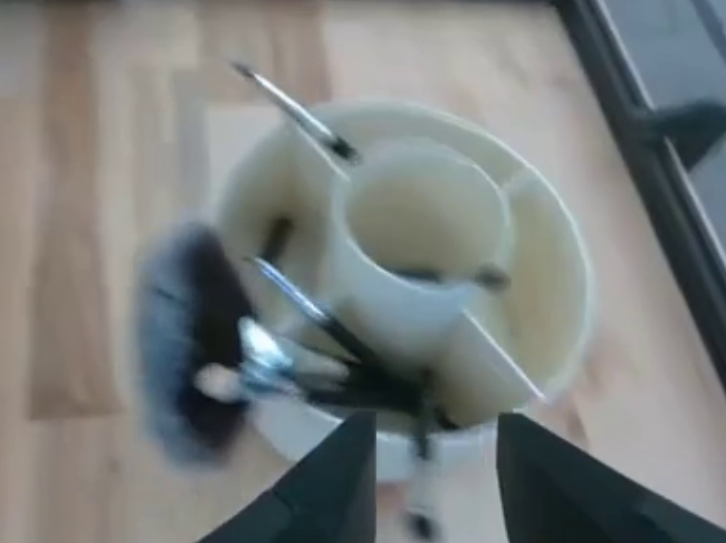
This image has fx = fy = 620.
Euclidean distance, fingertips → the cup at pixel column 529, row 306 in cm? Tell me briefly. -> Around 14.2 centimetres to the cup at pixel column 529, row 306.
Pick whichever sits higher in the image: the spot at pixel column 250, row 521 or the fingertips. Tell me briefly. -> In the image, the fingertips appear higher than the spot at pixel column 250, row 521.
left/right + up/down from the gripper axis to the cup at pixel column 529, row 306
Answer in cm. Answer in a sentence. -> Shift 4.8 centimetres right and 2.1 centimetres down.
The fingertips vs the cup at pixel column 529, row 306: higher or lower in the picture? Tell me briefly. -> The fingertips are lower in the picture.
